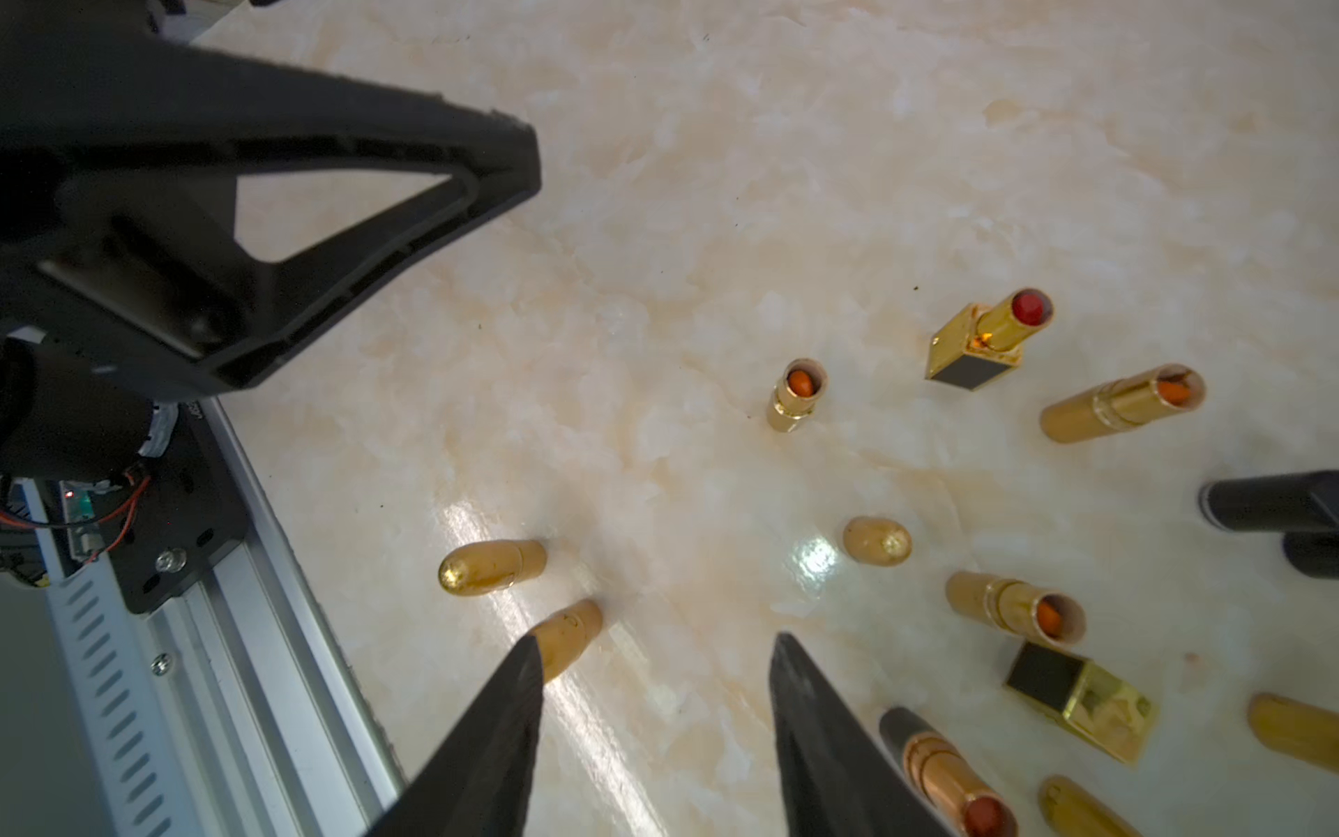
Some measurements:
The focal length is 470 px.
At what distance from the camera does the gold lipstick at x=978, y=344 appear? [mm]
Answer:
195 millimeters
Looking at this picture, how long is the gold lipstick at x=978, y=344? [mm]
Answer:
58 millimeters
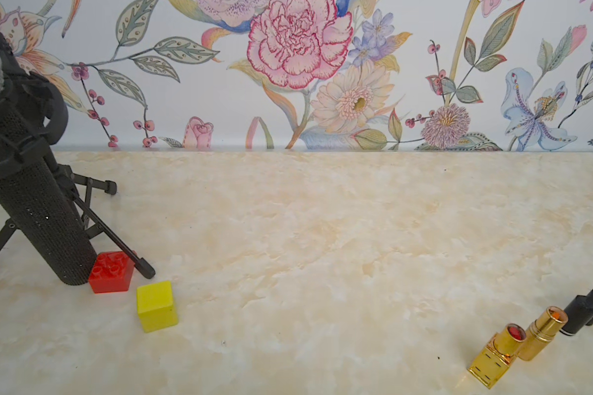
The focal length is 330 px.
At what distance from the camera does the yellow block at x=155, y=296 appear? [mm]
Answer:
300 millimeters
